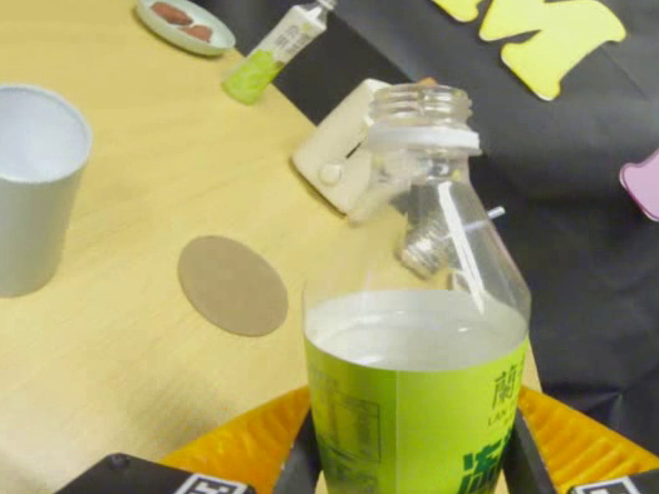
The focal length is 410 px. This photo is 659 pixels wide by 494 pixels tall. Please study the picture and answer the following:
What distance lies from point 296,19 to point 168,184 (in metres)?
0.32

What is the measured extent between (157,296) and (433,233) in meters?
0.23

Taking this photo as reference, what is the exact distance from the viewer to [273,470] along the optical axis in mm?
90

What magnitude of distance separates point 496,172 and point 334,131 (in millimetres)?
399

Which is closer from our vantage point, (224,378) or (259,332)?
(224,378)

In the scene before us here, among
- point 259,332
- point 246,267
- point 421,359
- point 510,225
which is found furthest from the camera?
point 510,225

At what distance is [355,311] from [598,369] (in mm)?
1020

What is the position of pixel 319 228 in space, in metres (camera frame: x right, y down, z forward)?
(-0.013, -0.025, 0.497)

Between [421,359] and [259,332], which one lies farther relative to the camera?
[259,332]

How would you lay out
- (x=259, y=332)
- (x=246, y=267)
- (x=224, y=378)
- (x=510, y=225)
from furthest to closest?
(x=510, y=225) > (x=246, y=267) > (x=259, y=332) > (x=224, y=378)

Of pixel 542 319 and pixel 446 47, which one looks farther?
pixel 542 319

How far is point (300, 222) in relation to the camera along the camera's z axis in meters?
0.48

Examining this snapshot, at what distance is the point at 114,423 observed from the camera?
0.581 ft

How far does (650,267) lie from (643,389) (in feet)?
1.17

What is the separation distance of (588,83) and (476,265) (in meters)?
0.79

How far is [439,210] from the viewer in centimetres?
9.8

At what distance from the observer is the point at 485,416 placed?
88mm

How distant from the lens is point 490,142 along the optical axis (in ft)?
2.30

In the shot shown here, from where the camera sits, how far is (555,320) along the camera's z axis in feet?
2.65

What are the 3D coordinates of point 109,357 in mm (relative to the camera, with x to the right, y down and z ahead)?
(-135, 75, 206)

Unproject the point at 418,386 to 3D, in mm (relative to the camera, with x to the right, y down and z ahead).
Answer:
(19, 36, 84)

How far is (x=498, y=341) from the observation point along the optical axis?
0.09 metres

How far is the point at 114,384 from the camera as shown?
196 millimetres
